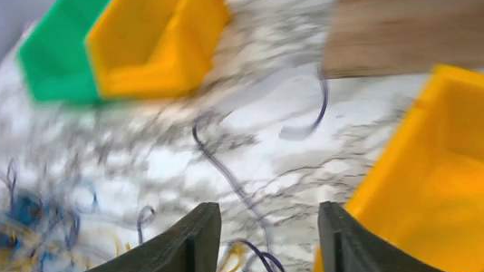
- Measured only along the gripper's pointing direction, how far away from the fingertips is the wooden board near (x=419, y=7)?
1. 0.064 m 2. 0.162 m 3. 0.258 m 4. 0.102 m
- 3.
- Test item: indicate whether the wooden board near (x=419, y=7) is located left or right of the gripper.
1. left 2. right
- 2.
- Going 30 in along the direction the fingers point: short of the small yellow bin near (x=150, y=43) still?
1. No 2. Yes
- 1.
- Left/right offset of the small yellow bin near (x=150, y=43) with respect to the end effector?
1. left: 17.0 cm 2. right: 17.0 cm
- 1.
